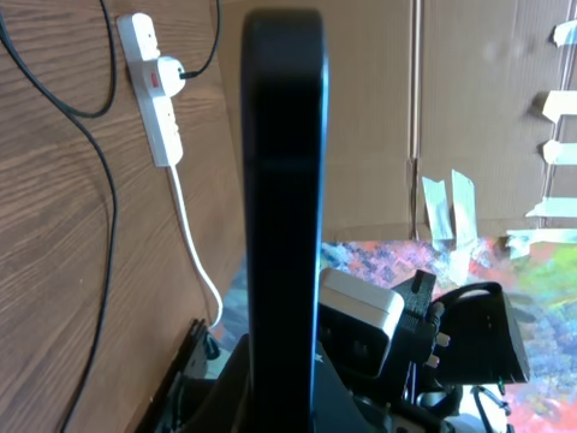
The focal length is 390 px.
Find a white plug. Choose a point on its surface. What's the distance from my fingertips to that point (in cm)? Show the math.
Where the fingertips would meet: pixel (283, 355), depth ≈ 9.5 cm
White plug: pixel (156, 70), depth ≈ 50.5 cm
Forward = object depth - fingertip depth = 50.5 - 9.5 = 41.0 cm
Right of the fingertips ≈ -16.8 cm
Down from the fingertips ≈ -22.4 cm
Distance = sqrt(forward^2 + right^2 + down^2) = sqrt(41.0^2 + (-16.8)^2 + (-22.4)^2) = 49.6 cm
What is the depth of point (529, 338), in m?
1.10
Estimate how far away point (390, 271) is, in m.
1.07
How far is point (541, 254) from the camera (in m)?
0.99
